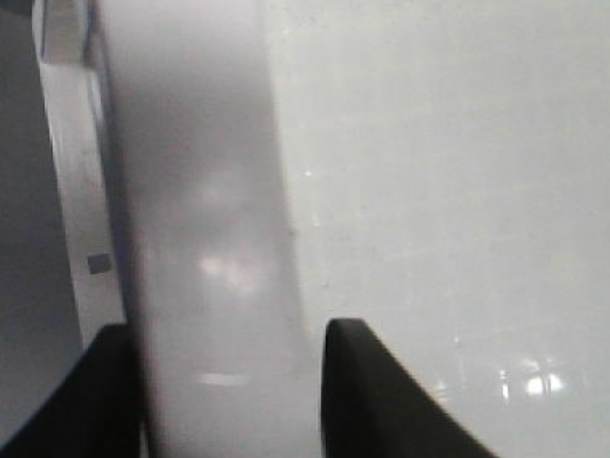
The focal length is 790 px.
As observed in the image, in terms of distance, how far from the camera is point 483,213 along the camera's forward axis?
12.78 inches

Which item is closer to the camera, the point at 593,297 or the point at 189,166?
the point at 189,166

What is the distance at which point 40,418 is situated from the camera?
3.48 inches

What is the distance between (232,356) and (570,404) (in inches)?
11.01

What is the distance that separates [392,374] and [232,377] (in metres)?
0.024

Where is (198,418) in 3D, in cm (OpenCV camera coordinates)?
(-1.1, 2.0, 8.5)

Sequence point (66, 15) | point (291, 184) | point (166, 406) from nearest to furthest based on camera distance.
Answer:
point (166, 406), point (66, 15), point (291, 184)

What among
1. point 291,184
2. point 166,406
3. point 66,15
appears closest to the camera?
point 166,406

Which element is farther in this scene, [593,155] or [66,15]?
[593,155]

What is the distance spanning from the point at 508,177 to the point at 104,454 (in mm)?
268

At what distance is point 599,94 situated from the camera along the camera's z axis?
34.7 cm

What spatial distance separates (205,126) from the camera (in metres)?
0.087

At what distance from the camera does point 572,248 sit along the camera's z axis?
339mm

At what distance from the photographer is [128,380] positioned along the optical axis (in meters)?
0.100

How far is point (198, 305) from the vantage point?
0.086m

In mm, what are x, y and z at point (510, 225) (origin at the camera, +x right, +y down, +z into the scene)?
(82, -2, 328)

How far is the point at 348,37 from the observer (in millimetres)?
308

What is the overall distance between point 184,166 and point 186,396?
0.98 inches

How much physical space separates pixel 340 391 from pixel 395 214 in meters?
0.214

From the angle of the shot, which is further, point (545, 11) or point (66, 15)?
point (545, 11)

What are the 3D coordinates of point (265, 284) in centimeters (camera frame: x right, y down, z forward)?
(-0.4, 0.6, 8.8)

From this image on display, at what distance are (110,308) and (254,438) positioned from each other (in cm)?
14.1

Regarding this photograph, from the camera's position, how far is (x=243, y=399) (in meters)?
0.086
